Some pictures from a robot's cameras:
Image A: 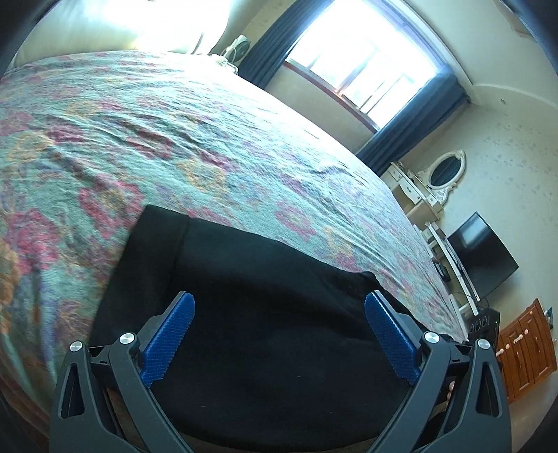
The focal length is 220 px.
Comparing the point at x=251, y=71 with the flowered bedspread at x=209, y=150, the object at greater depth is the point at x=251, y=71.
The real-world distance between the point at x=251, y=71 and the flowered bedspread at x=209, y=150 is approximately 291 centimetres.
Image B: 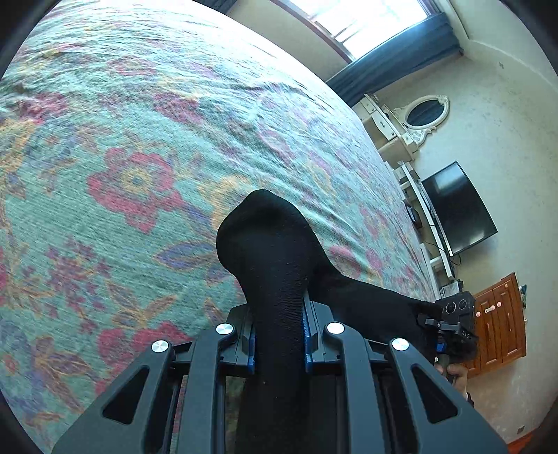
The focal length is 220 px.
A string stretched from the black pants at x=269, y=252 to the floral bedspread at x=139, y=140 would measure 14 centimetres.
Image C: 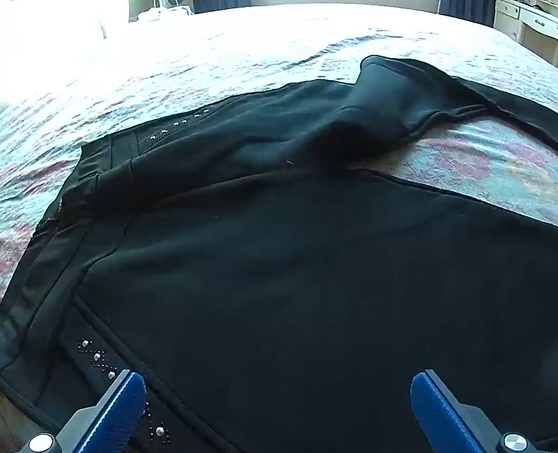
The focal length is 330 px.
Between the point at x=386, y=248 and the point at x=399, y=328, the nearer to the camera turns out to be the point at x=399, y=328.
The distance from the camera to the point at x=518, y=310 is 18 centimetres.
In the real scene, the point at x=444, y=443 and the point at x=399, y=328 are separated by 12 centimetres, point to point.
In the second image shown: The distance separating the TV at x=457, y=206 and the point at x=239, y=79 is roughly 209 centimetres.
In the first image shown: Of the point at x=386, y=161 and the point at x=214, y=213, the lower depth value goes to the point at x=214, y=213.
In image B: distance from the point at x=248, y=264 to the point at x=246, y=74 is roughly 42 centimetres
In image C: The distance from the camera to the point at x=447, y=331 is 18 centimetres.
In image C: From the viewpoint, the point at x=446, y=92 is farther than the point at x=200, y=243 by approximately 18 centimetres.
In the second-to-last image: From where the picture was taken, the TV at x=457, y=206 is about 146 centimetres away.
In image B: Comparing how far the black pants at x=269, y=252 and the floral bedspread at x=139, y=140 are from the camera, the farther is the floral bedspread.
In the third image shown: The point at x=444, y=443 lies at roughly 8 centimetres from the camera.
